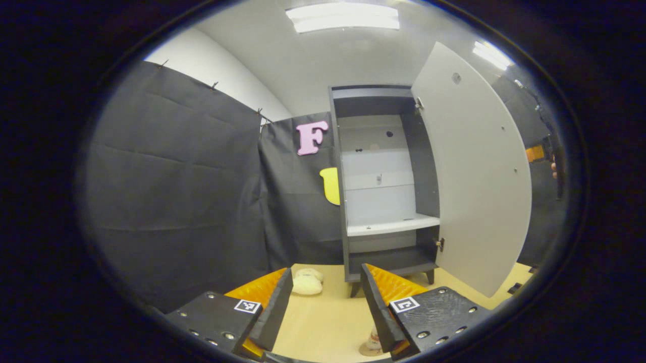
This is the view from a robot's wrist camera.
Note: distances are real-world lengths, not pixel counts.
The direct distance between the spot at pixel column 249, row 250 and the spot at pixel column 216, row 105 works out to one thousand three hundred five millimetres.
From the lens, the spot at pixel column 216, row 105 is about nine hundred twenty-two millimetres away.
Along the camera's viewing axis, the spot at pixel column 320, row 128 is one thousand four hundred seventeen millimetres out.
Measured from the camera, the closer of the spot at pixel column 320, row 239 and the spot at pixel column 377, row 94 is the spot at pixel column 377, row 94.
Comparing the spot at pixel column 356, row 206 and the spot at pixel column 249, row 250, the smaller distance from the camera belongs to the spot at pixel column 356, row 206.
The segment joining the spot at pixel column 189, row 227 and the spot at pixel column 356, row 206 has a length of nine hundred forty millimetres.
